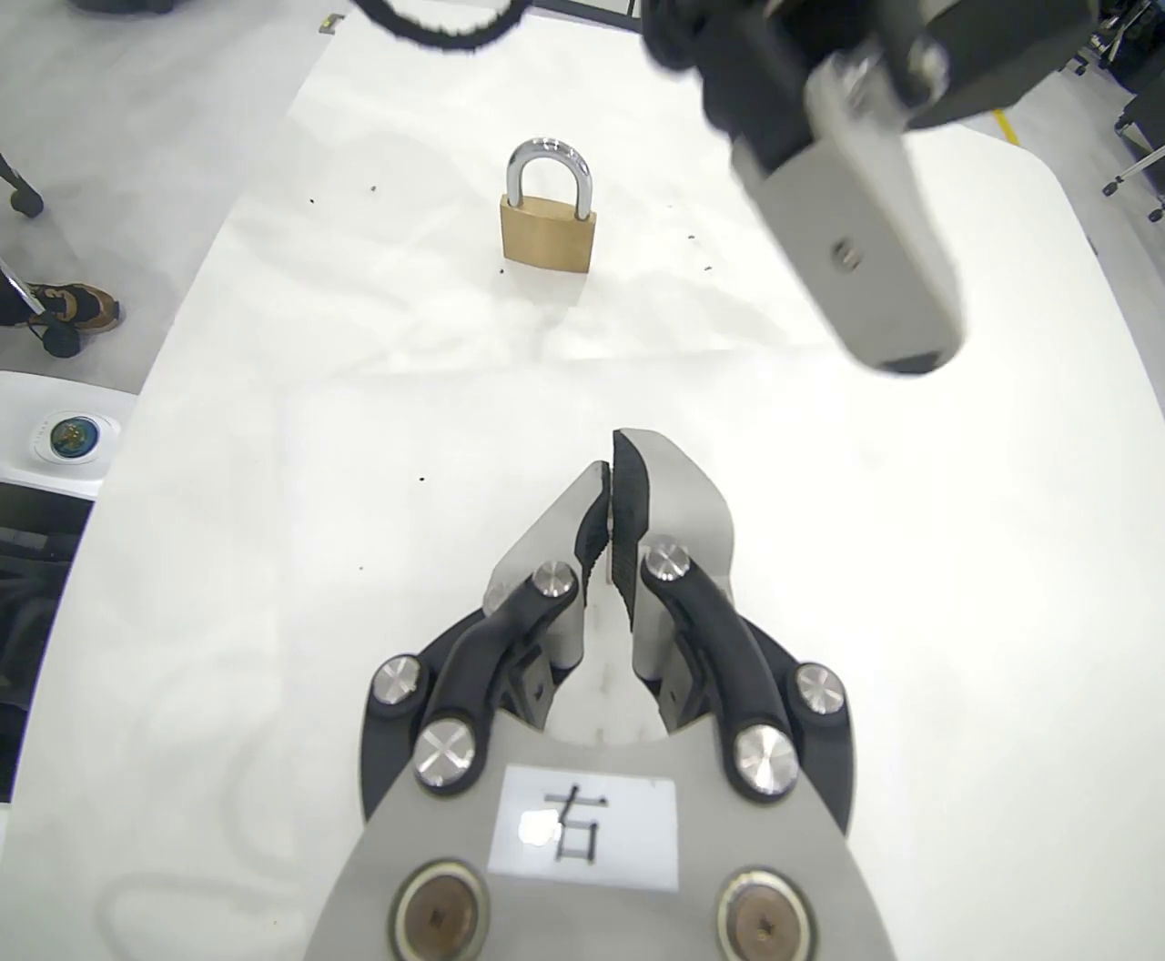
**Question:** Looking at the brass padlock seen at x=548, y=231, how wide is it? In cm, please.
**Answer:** 4.3 cm

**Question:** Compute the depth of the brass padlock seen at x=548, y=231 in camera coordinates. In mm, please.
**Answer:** 209 mm

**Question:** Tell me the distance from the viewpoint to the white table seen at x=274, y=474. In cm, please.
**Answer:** 17.0 cm

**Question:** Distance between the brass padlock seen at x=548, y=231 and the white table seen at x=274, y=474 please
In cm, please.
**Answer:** 16.2 cm

